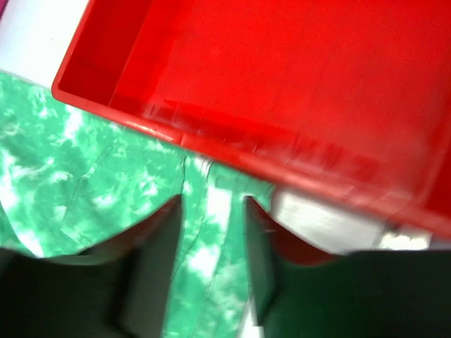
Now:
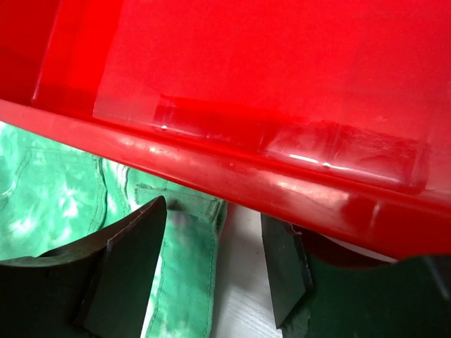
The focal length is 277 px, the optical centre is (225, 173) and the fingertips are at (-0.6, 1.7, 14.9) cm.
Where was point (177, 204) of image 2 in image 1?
[246, 188]
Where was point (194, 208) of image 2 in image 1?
[258, 190]
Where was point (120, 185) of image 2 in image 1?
[203, 175]
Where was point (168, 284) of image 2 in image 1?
[232, 236]
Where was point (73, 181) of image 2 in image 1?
[154, 170]
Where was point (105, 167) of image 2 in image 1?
[188, 163]
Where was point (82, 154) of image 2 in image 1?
[167, 153]
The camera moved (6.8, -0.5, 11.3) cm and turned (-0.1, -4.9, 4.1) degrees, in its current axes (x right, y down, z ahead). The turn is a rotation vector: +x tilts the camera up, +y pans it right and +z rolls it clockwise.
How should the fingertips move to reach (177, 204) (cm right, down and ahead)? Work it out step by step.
Match in image 1: (246, 188)
Lens distortion: small
Without the rotation = (246, 188) rotated by (0.1, 4.9, -4.1) degrees = (271, 185)
Shift in x = 271 - 177 = 94 px
Pixels from centre = 271 - 225 = 46 px
Depth = (focal length * move right - pixels from centre * move ahead) / shift = (277 * 6.8 - 46 * 11.3) / 94 = (1883.6 - 519.8) / 94 = 1363.8 / 94 = 14.5 cm
Right of the camera = (x - centre x) * depth / focal length = (177 - 225) * 14.5 / 277 = -2.5 cm
Down from the camera = (y - centre y) * depth / focal length = (204 - 173) * 14.5 / 277 = 1.6 cm
Offset = (right, down, depth) - fingertips = (-2.5, 1.6, 14.5) - (-0.6, 1.7, 14.9) = (-1.9, -0.1, -0.4) cm
If I closed now, would that point be between the fingertips? yes
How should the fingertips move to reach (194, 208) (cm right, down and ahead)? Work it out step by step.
Match in image 1: (258, 190)
Lens distortion: small
Without the rotation = (258, 190) rotated by (0.1, 4.9, -4.1) degrees = (283, 186)
Shift in x = 283 - 194 = 89 px
Pixels from centre = 283 - 225 = 58 px
Depth = (focal length * move right - pixels from centre * move ahead) / shift = (277 * 6.8 - 58 * 11.3) / 89 = (1883.6 - 655.4) / 89 = 1228.2 / 89 = 13.8 cm
Right of the camera = (x - centre x) * depth / focal length = (194 - 225) * 13.8 / 277 = -1.5 cm
Down from the camera = (y - centre y) * depth / focal length = (208 - 173) * 13.8 / 277 = 1.7 cm
Offset = (right, down, depth) - fingertips = (-1.5, 1.7, 13.8) - (-0.6, 1.7, 14.9) = (-0.9, 0.0, -1.1) cm
If I closed now, would that point be between the fingertips? yes
